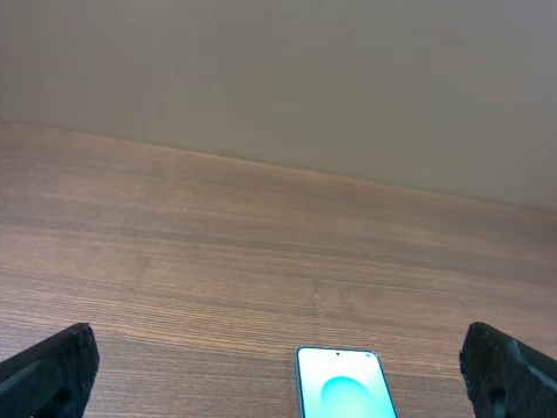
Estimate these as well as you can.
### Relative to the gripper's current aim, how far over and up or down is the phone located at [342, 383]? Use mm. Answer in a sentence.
The offset is 46 mm right and 169 mm down.

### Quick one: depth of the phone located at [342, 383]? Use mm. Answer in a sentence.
The depth is 282 mm.

